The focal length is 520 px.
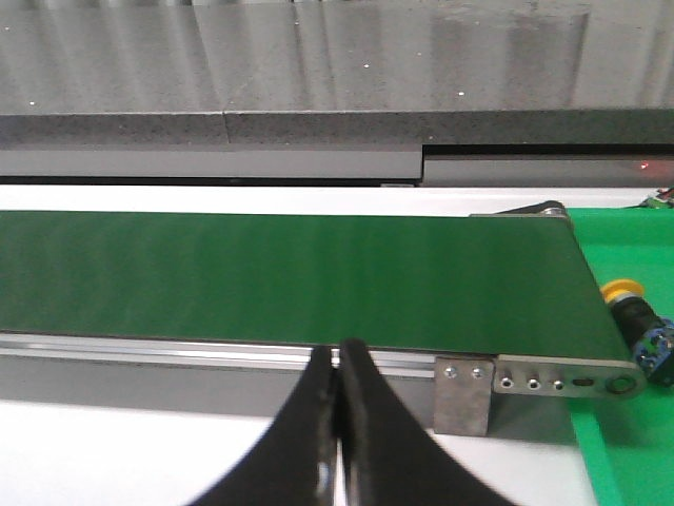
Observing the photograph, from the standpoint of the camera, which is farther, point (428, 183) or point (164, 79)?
point (164, 79)

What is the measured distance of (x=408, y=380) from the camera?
12.66 inches

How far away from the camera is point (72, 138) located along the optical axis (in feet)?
2.040

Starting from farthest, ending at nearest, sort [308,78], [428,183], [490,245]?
[308,78]
[428,183]
[490,245]

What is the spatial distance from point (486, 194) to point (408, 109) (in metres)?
0.131

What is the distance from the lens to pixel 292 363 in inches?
12.77

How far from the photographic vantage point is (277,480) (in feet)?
0.216

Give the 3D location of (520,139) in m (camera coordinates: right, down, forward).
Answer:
(0.199, -0.107, 0.554)

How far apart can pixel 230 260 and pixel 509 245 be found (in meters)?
0.209

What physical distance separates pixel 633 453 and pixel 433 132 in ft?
1.164

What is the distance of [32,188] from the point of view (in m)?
0.660

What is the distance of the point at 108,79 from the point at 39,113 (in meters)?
0.123

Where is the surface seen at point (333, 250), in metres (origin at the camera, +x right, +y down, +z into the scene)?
(0.000, 0.007, 0.395)

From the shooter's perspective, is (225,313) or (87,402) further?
(87,402)

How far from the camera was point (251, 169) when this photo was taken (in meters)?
0.632

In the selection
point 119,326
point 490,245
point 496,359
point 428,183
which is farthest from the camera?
point 428,183

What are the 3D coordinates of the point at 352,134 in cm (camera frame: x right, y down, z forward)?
(2.1, -11.8, 57.4)

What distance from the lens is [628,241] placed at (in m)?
0.486

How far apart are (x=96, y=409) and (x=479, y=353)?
10.60 inches

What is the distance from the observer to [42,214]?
46.4 centimetres

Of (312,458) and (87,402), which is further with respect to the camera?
(87,402)

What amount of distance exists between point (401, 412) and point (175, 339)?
27.0 cm

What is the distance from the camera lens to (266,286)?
1.195 feet
